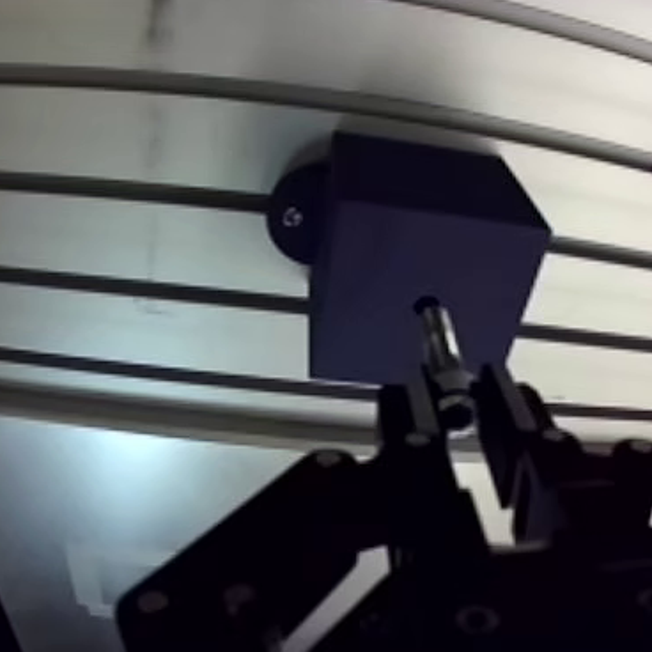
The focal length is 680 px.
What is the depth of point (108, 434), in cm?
34.8
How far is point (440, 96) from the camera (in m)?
0.265
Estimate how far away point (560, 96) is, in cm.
26.6
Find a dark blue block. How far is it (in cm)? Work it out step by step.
Location: (436, 232)
Endpoints: (318, 253), (531, 285)
Size in pixels = sqrt((531 - 318)^2 + (285 - 253)^2) = 215 px
Actual size: about 7.7 cm
Distance from the camera = focal length * actual size / size in pixels = 680 * 7.7 / 215 = 24.4 cm
